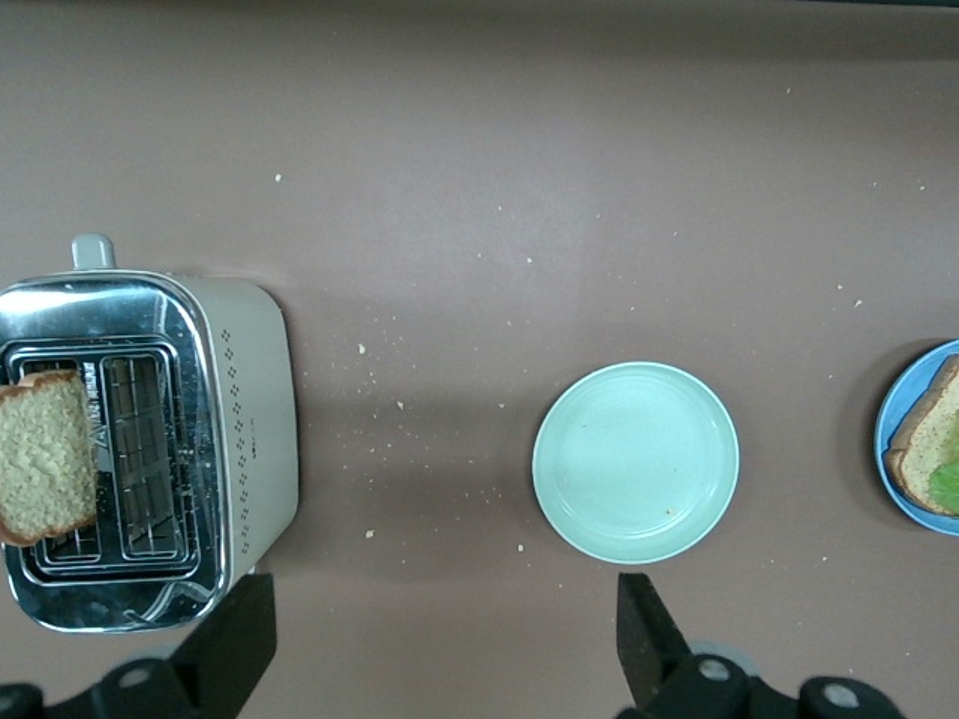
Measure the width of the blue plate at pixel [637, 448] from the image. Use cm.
19.9

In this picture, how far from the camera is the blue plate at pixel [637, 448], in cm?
56.9

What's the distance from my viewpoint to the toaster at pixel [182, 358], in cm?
37.6

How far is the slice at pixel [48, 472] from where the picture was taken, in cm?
37.0

